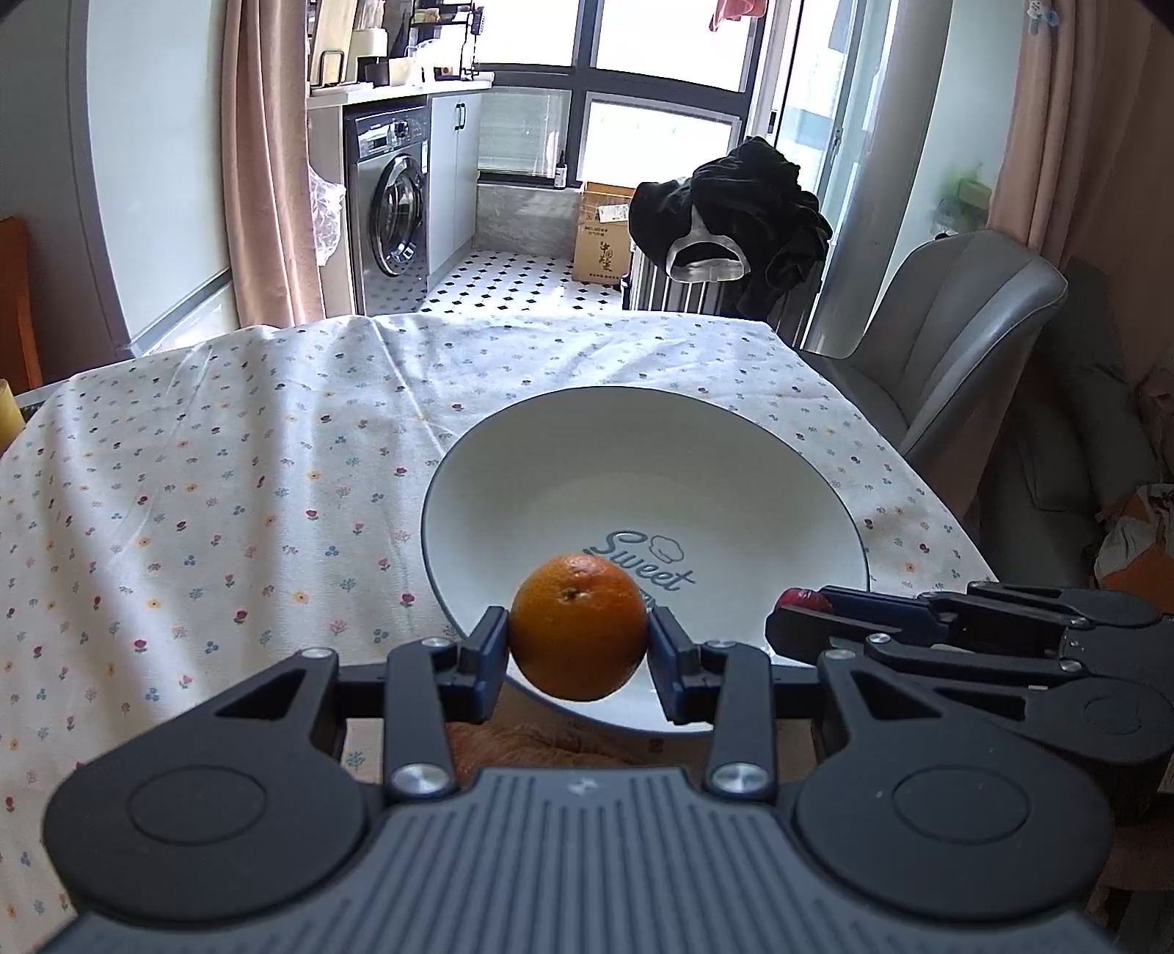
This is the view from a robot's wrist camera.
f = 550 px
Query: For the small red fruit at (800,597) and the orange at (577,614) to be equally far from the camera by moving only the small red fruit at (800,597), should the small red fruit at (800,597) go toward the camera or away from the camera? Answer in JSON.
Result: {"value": "toward the camera"}
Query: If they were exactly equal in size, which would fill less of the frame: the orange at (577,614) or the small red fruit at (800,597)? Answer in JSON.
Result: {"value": "the small red fruit"}
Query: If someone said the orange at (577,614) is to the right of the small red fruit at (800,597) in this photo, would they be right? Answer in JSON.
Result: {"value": "no"}
